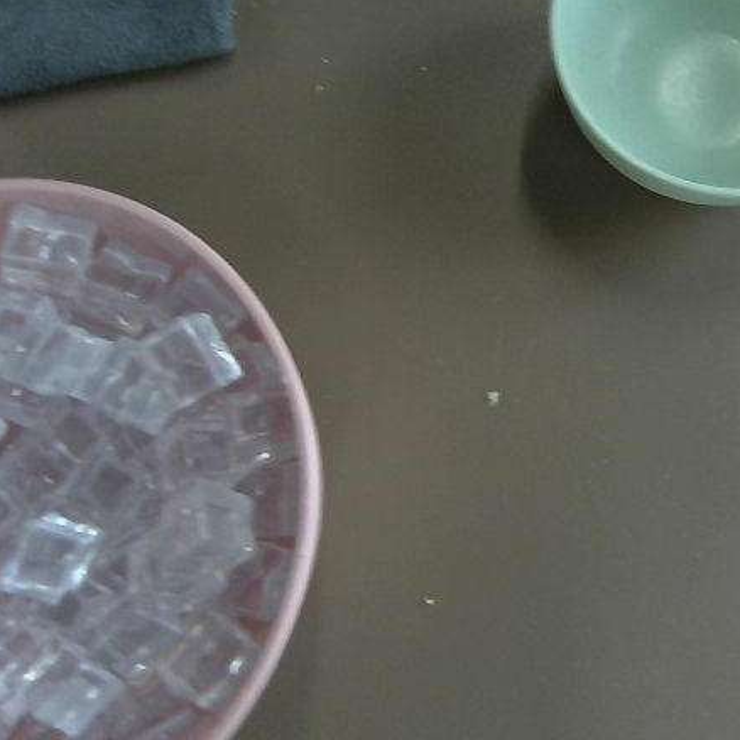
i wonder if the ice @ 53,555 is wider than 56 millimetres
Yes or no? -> No.
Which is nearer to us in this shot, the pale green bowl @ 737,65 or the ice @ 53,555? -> The ice.
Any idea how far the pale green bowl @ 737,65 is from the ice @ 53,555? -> 315 millimetres.
